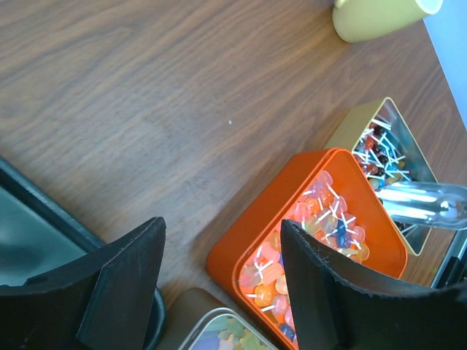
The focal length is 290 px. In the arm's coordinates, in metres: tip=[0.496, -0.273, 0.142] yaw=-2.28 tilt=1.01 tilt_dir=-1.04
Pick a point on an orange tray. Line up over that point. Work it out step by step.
Orange tray: pixel (263, 215)
Spot straight below the gripper: (163, 214)
Error right in the picture ~ 0.087 m
Error up in the picture ~ 0.000 m
Picture right, in the arm's axes = (cos(yaw), sin(yaw)) = (cos(-2.28), sin(-2.28)) = (-0.651, -0.759)
Picture up, in the arm's axes = (-sin(yaw), cos(yaw)) = (0.759, -0.651)
Move = error right * picture right + error up * picture up = 0.087 * (-0.651, -0.759) + 0.000 * (0.759, -0.651) = (-0.057, -0.066) m
Goal = tip + move = (0.496, -0.273) + (-0.057, -0.066) = (0.439, -0.339) m
Distance to move = sqrt((-0.057)**2 + (-0.066)**2) = 0.087 m
Lined up already (within 0.02 m)? 0.087 >= 0.02, so no
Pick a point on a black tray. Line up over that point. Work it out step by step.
Black tray: pixel (42, 238)
Spot straight below the gripper: (163, 214)
Error right in the picture ~ -0.090 m
Error up in the picture ~ -0.017 m
Picture right, in the arm's axes = (cos(yaw), sin(yaw)) = (cos(-2.28), sin(-2.28)) = (-0.651, -0.759)
Picture up, in the arm's axes = (-sin(yaw), cos(yaw)) = (0.759, -0.651)
Move = error right * picture right + error up * picture up = -0.090 * (-0.651, -0.759) + (-0.017) * (0.759, -0.651) = (0.046, 0.079) m
Goal = tip + move = (0.496, -0.273) + (0.046, 0.079) = (0.542, -0.194) m
Distance to move = sqrt(0.046**2 + 0.079**2) = 0.091 m
Lined up already (within 0.02 m)? 0.091 >= 0.02, so no
